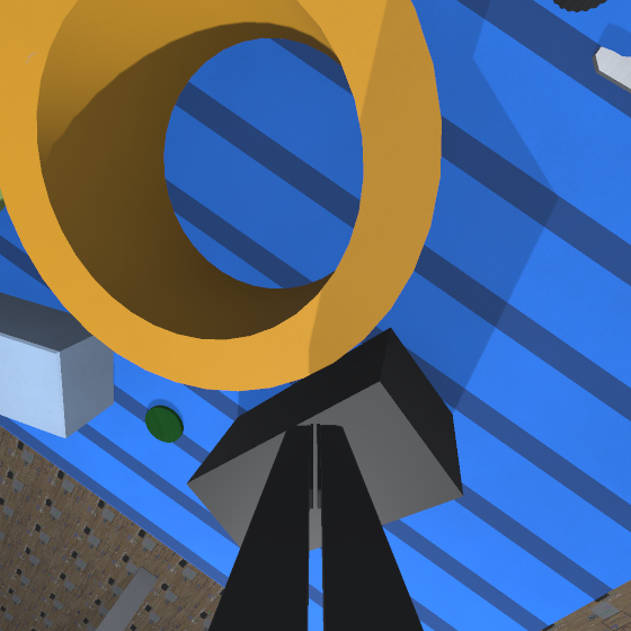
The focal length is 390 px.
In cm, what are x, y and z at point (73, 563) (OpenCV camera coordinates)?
(-97.9, 100.6, 157.3)

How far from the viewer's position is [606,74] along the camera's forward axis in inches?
3.75

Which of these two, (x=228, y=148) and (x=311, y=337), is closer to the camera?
(x=311, y=337)

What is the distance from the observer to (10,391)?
15.1 centimetres

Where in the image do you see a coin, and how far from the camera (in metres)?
(163, 424), 0.171 metres

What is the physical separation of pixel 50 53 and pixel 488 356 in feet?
0.459

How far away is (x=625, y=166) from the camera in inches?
4.02

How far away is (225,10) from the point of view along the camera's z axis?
9.5 centimetres

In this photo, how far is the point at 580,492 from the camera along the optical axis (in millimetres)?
135

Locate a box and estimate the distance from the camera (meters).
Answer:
(51, 369), 0.141 meters

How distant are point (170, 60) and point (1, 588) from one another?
2.562 meters

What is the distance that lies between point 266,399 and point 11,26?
12.8cm

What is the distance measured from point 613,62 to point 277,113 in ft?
0.287

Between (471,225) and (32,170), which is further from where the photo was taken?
(471,225)

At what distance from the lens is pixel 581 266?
0.369 feet

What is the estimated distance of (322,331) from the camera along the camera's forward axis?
3.41 inches

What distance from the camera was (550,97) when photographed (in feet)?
0.333

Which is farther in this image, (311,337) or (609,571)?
(609,571)

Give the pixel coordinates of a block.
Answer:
(376,427)

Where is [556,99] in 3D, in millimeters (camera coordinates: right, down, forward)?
(63, -56, 101)
